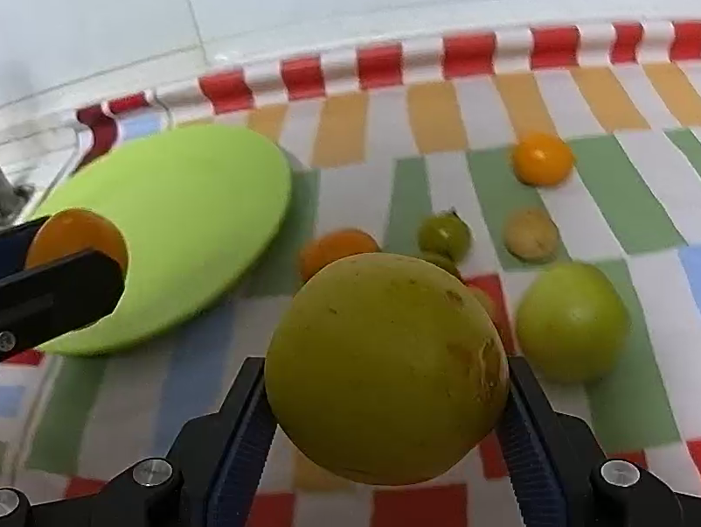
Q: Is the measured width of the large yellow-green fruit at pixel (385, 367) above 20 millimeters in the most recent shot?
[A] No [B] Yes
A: B
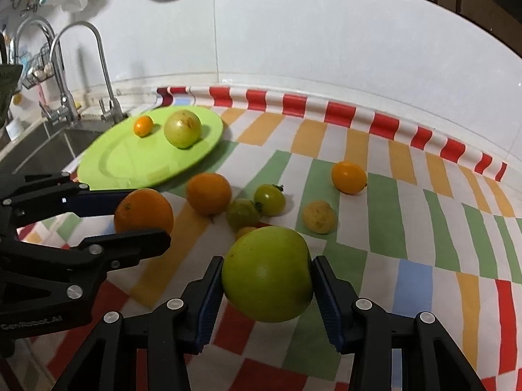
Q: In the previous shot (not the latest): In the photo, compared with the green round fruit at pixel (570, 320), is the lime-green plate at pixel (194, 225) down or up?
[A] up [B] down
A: A
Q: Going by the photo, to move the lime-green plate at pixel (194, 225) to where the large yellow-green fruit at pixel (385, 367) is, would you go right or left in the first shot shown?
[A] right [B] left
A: A
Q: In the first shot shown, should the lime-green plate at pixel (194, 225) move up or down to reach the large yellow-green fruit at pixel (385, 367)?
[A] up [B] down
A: B
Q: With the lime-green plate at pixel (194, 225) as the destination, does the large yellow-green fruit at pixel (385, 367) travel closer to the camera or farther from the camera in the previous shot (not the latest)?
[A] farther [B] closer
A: A
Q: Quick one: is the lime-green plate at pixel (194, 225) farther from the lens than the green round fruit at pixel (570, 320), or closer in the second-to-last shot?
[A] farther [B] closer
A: A
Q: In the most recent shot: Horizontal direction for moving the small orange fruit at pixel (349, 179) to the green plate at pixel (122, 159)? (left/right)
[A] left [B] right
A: A
